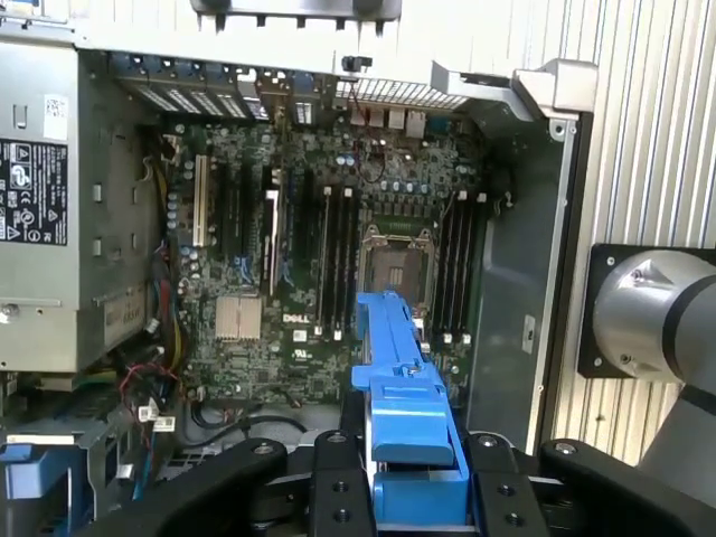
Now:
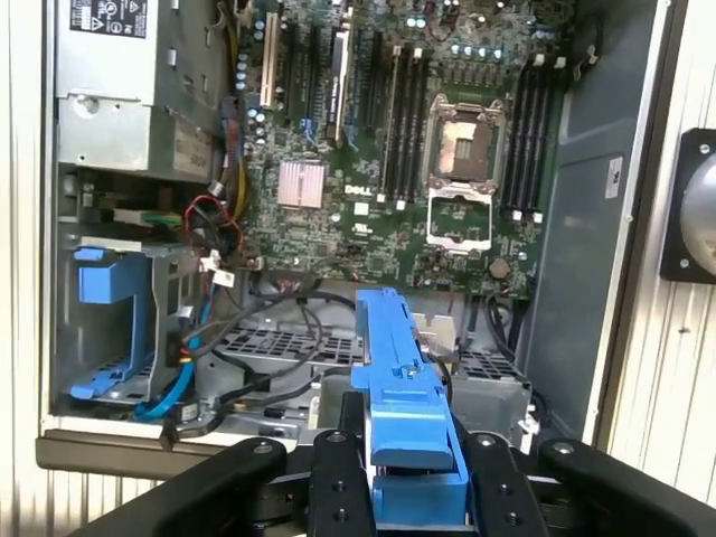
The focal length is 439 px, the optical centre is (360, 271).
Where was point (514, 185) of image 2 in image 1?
[444, 307]
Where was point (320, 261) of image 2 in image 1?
[262, 387]
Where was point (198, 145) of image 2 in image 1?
[130, 301]
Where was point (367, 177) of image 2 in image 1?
[304, 306]
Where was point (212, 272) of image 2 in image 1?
[151, 422]
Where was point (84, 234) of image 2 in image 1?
[9, 429]
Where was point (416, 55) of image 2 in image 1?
[347, 194]
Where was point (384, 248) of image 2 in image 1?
[324, 371]
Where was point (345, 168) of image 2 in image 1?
[282, 298]
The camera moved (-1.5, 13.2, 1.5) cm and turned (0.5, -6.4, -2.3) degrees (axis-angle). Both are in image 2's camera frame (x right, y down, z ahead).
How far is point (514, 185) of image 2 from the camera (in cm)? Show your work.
Same point in image 1: (444, 307)
Lens distortion: small
Corrected for the turn = (444, 307) rotated by (-0.5, 6.4, 2.3) degrees = (495, 316)
Parallax in y = 316 − 185 = 131 px
Pixels from centre = 316 − 271 = 45 px
Depth = (focal length × move down − pixels from centre × move ahead) / parallax = (439 × 13.2 − 45 × 1.5) / 131 = (5794.8 − 67.5) / 131 = 5727.3 / 131 = 43.7 cm
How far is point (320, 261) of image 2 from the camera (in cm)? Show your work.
Same point in image 1: (262, 387)
Lens distortion: small
Corrected for the turn = (262, 387) rotated by (-0.5, 6.4, 2.3) degrees = (308, 386)
Parallax in y = 386 − 261 = 125 px
Pixels from centre = 386 − 271 = 115 px
Depth = (focal length × move down − pixels from centre × move ahead) / parallax = (439 × 13.2 − 115 × 1.5) / 125 = (5794.8 − 172.5) / 125 = 5622.3 / 125 = 45.0 cm
